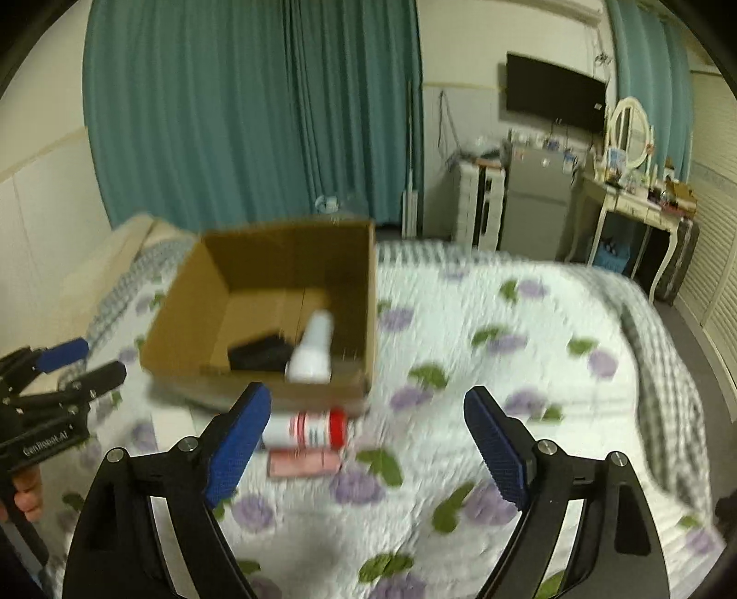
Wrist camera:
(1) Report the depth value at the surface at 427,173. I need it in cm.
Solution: 180.2 centimetres
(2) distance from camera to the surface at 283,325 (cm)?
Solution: 35.0 centimetres
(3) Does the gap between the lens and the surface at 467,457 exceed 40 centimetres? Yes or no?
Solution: no
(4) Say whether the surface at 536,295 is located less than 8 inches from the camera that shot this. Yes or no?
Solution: no
